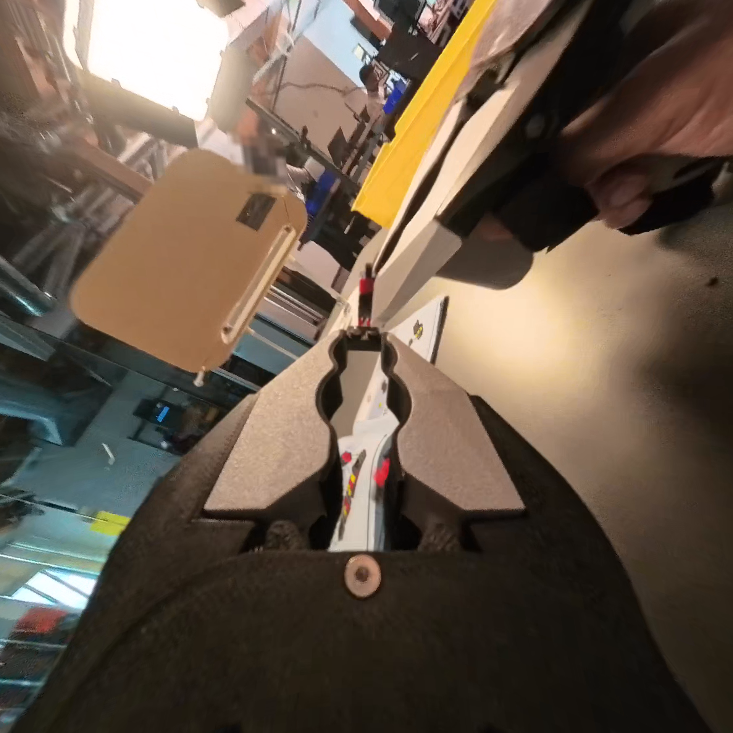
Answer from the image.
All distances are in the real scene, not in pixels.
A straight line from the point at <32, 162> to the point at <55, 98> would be 57 cm long.
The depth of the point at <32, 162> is 251 cm.
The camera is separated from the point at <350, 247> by 261 cm.
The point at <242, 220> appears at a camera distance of 50 cm.
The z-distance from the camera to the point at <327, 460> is 7 cm.
